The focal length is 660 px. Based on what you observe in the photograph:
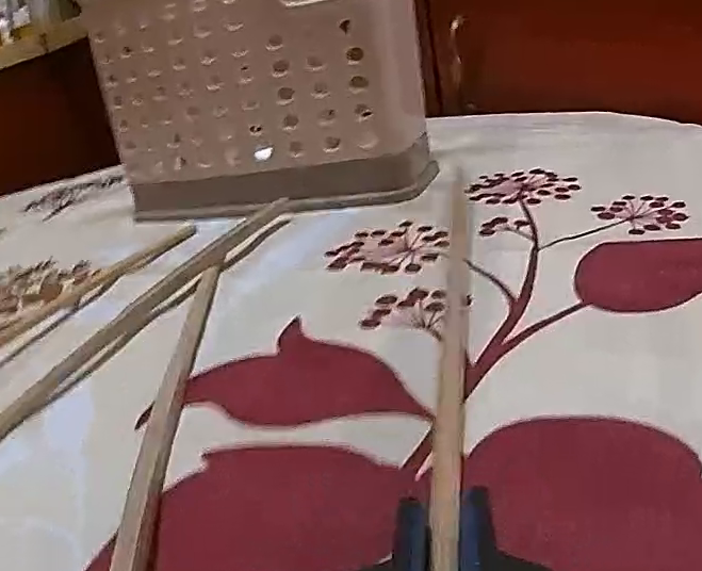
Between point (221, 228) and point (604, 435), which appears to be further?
point (221, 228)

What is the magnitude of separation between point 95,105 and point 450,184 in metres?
0.858

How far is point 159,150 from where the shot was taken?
14.13 inches

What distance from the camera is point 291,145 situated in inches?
12.84

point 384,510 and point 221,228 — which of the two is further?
point 221,228

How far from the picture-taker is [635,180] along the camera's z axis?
29.6 centimetres

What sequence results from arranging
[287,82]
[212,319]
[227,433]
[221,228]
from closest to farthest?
[227,433]
[212,319]
[287,82]
[221,228]

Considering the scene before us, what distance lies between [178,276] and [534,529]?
194mm

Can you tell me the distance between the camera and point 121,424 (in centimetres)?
18.6

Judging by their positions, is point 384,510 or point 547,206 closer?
point 384,510

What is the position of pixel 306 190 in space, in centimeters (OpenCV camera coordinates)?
(-2.3, -4.9, 33.5)

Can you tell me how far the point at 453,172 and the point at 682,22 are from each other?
0.334m

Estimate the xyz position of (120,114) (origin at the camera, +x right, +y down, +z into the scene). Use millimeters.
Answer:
(-136, -102, 360)

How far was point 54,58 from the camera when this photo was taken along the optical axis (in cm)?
100.9

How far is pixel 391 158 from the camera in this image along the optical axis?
31.8cm

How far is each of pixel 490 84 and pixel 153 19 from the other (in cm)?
41.0

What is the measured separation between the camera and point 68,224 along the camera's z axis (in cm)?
43.0

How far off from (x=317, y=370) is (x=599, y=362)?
82mm

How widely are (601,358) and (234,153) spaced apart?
0.234 m

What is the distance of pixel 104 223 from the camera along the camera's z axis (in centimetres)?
40.7

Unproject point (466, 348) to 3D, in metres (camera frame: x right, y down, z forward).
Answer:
(0.033, 0.018, 0.188)

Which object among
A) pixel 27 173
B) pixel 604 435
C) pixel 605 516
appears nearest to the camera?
pixel 605 516

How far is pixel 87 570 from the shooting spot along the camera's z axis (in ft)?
0.437
